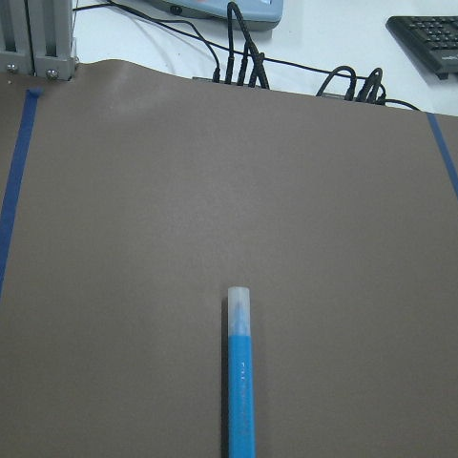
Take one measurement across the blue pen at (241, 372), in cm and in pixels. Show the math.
Real span ≈ 1.5 cm
Opposite edges: (228, 372), (252, 372)
Apparent span = 252 - 228 = 24 px
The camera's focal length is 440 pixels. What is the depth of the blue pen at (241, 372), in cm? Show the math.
Depth = focal length × real span / apparent span = 440 × 1.5 / 24 = 27.5 cm
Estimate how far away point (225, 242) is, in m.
0.345
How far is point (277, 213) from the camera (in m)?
0.369
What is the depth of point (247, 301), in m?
0.314
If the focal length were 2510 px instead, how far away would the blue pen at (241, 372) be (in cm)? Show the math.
Depth = focal length × real span / apparent span = 2510 × 1.5 / 24 = 156.9 cm
